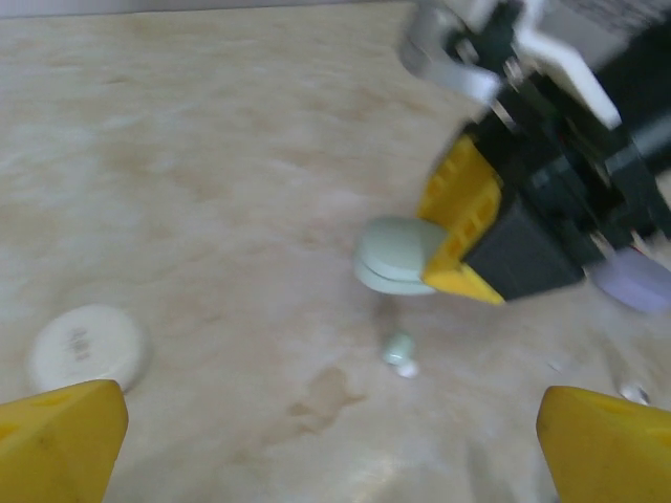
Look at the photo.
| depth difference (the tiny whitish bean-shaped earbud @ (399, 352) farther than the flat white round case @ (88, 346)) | 4.5 centimetres |
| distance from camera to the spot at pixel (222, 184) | 30.2 centimetres |
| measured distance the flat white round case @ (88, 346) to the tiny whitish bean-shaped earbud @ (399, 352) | 16.1 centimetres |
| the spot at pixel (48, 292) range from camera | 22.4 centimetres |
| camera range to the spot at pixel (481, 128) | 21.0 centimetres |
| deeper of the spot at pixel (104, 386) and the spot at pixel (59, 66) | the spot at pixel (59, 66) |
